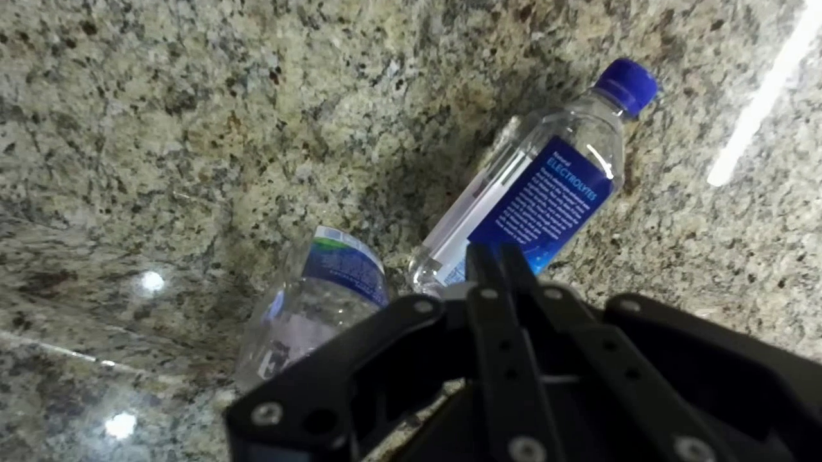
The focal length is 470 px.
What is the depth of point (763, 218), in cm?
33.6
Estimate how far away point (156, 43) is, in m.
0.28
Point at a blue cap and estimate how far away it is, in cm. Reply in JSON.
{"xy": [626, 81], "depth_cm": 25.5}
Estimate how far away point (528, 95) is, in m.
0.30
